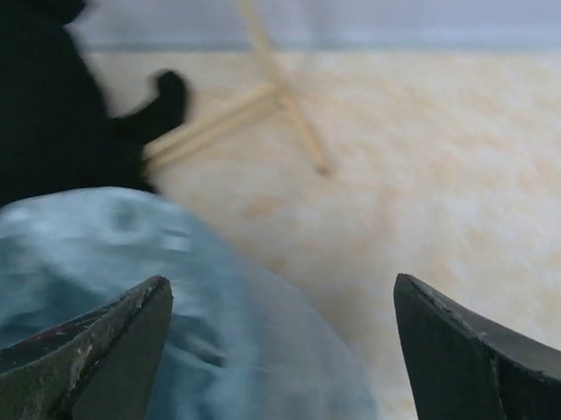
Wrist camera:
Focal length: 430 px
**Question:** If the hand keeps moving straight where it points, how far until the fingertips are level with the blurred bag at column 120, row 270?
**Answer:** 72 millimetres

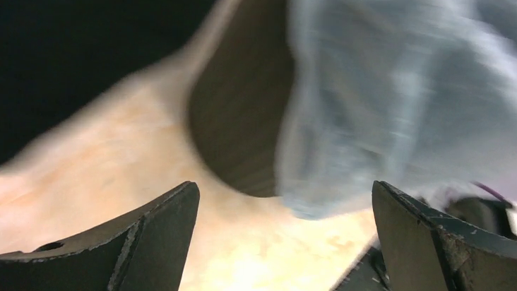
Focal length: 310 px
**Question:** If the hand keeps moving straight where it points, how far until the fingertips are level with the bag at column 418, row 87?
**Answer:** 28 millimetres

